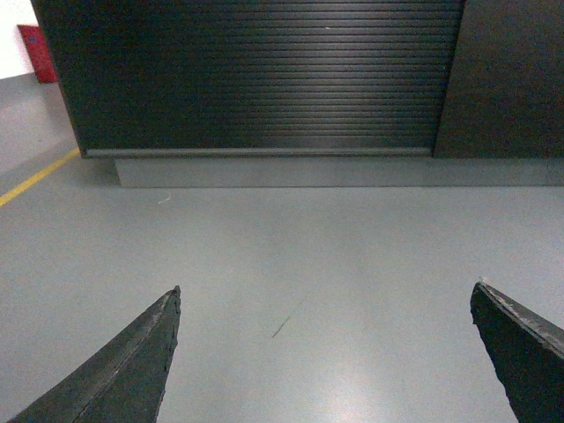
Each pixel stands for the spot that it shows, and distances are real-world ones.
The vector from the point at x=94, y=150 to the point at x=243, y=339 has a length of 107.1 cm.
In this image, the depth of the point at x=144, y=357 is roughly 7.8 cm.
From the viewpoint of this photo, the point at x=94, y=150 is 141.8 cm away.
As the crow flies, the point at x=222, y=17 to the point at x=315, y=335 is 103.1 cm.
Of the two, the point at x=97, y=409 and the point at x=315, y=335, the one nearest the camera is the point at x=97, y=409.
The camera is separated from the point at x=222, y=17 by 115.6 cm.
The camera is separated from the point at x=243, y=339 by 80.2 cm.
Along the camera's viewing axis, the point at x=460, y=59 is 117.9 cm out.
